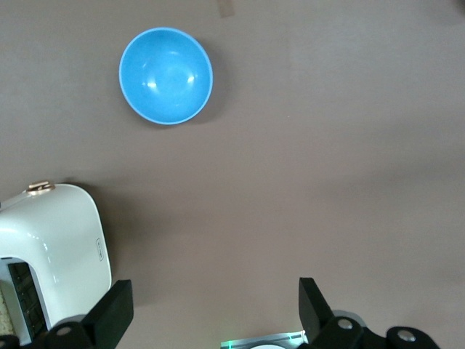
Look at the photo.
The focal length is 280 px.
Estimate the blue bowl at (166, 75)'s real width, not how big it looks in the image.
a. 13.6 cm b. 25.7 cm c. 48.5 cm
a
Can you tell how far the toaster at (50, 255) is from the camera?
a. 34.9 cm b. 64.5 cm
a
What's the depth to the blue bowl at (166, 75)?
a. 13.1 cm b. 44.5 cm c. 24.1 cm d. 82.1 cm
b
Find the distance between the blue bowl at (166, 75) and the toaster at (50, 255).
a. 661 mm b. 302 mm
b
